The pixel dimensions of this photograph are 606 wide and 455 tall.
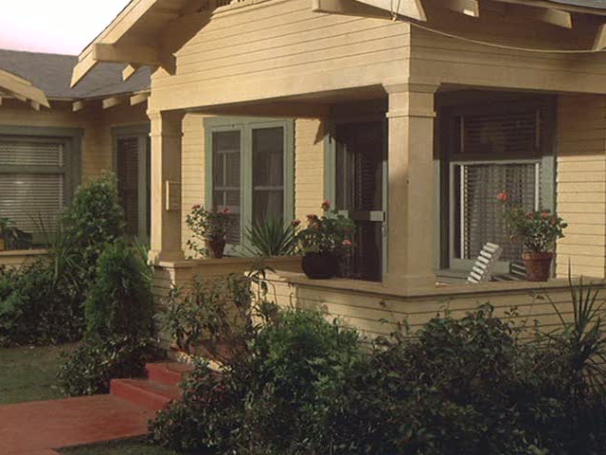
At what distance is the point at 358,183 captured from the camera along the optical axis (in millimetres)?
12337

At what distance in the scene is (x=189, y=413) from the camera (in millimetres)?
8847

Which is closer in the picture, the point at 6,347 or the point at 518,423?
the point at 518,423

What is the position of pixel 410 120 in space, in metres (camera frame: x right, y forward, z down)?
(0.84, 8.45, -0.83)

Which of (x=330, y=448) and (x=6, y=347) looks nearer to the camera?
(x=330, y=448)

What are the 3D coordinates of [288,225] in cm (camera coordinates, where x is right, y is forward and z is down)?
(-19, 1368, -3)

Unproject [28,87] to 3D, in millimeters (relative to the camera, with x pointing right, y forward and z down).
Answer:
(-3880, 15375, -1977)

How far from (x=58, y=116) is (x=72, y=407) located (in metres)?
8.37

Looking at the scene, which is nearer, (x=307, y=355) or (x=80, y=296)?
(x=307, y=355)

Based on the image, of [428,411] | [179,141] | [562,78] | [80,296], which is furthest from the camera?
[80,296]

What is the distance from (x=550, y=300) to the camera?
9.41m

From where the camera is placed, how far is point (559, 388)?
331 inches

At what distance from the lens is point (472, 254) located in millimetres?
11012

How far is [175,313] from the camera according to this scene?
9.44 meters

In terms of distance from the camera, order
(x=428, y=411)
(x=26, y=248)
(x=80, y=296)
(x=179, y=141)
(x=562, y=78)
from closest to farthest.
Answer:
(x=428, y=411) → (x=562, y=78) → (x=179, y=141) → (x=80, y=296) → (x=26, y=248)

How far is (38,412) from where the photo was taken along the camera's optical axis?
398 inches

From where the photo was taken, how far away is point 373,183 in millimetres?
12070

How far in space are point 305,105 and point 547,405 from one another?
17.9 ft

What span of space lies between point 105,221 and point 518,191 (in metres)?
6.24

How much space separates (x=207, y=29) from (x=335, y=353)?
4310 mm

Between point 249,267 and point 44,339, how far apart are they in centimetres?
362

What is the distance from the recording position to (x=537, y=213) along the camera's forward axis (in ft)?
31.4

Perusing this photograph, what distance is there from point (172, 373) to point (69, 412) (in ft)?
3.64
